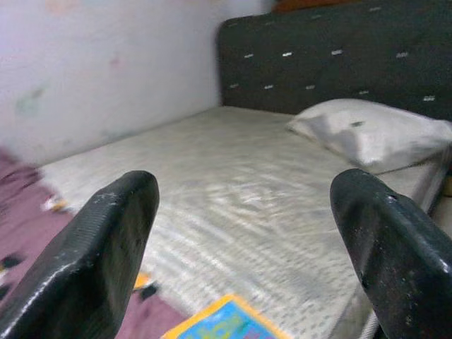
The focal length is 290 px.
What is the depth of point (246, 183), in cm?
96.7
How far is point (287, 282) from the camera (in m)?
0.577
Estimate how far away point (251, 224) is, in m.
0.756
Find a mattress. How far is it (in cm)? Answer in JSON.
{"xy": [245, 229], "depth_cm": 74.2}
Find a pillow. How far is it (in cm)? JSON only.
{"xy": [383, 138], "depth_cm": 93.3}
